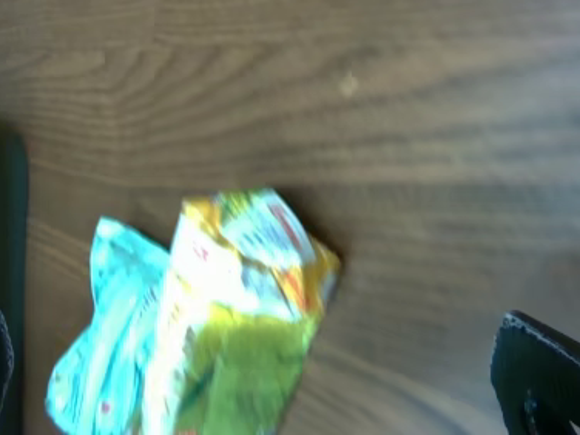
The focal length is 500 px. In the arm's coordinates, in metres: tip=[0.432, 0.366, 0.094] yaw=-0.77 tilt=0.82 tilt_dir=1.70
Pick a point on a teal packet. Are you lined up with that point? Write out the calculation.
Teal packet: at (96, 378)
Where the gripper would land if lowered vertically: (441, 266)
Error right in the image ≈ -0.161 m
Error up in the image ≈ -0.071 m
Image right, in the arm's axes = (cos(yaw), sin(yaw)) = (cos(-0.77), sin(-0.77)) = (0.718, -0.696)
Image up, in the arm's axes = (-sin(yaw), cos(yaw)) = (0.696, 0.718)
Move = error right × image right + error up × image up = -0.161 × (0.718, -0.696) + (-0.071) × (0.696, 0.718) = (-0.165, 0.061) m
New position = tip + move = (0.432, 0.366) + (-0.165, 0.061) = (0.267, 0.427) m
Distance to move = √((-0.165)² + 0.061²) = 0.176 m
Lined up (within 0.02 m)? 0.176 ≥ 0.02, so no
